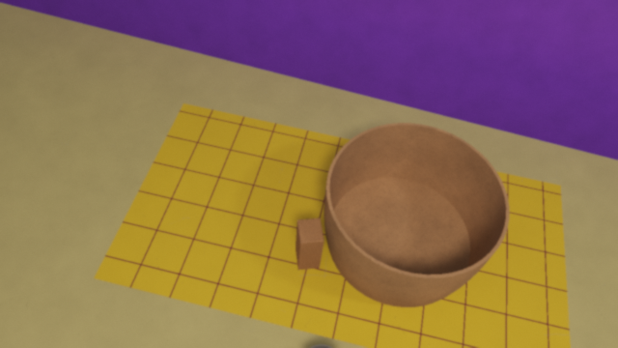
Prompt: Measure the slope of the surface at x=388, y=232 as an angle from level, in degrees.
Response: 0

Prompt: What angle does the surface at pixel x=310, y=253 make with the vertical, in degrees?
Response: 0

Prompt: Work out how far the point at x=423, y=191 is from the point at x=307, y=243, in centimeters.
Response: 24

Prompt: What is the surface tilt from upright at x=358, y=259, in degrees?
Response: 1

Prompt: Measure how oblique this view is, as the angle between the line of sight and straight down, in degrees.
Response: 35

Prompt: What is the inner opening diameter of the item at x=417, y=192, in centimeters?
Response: 22

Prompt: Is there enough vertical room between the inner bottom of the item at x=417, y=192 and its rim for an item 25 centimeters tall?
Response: No

